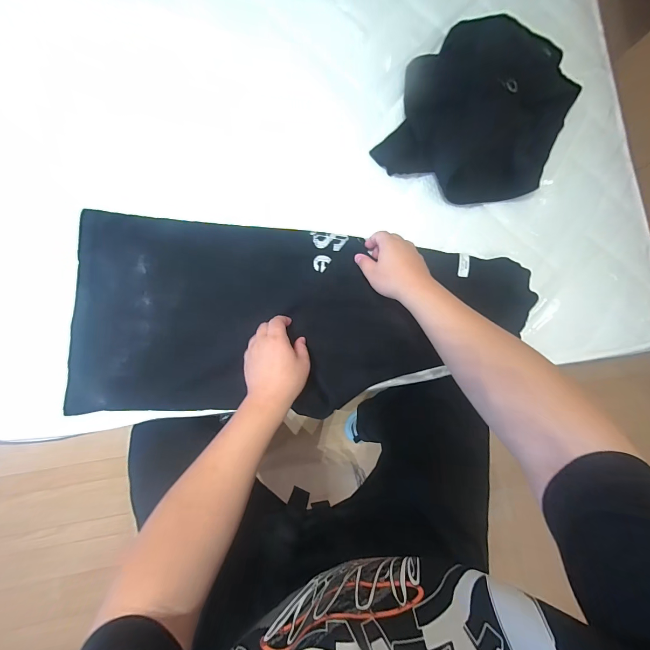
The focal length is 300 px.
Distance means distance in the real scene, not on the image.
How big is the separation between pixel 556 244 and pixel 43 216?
0.897 meters

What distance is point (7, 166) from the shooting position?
467mm

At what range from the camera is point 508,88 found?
1.589 ft

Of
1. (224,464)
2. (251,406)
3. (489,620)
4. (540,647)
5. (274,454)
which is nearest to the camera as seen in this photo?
(540,647)

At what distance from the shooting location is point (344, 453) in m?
0.963

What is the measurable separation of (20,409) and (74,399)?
0.143 metres

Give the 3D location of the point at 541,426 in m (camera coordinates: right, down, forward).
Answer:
(0.193, 0.090, 0.268)

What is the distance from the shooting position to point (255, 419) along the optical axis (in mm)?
351

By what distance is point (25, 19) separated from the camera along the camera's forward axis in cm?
48.8

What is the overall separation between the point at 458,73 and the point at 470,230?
250mm

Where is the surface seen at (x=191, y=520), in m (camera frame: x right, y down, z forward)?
(-0.120, 0.176, 0.270)

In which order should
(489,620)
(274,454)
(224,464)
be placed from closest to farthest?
(489,620) → (224,464) → (274,454)

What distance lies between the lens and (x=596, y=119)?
57.0 cm

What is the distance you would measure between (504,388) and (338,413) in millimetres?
726

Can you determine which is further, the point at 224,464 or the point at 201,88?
the point at 201,88

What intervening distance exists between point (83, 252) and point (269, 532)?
18.64 inches

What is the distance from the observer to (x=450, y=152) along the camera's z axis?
1.617 feet

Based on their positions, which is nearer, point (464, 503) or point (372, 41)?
point (464, 503)

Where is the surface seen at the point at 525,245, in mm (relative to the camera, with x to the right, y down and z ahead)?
(355, -141, 531)

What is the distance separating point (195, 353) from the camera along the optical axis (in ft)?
1.522

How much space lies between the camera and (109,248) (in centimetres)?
43.3

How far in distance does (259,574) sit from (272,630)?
0.106 m

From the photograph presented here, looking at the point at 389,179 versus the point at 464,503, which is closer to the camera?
the point at 464,503
